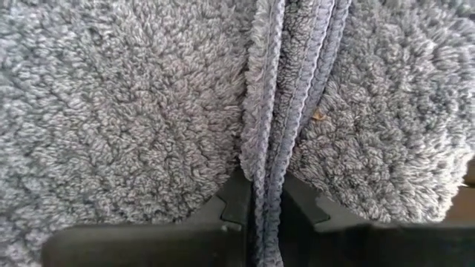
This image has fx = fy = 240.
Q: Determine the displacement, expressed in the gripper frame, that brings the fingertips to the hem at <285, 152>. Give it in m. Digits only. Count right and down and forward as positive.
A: (+0.006, -0.021, -0.018)
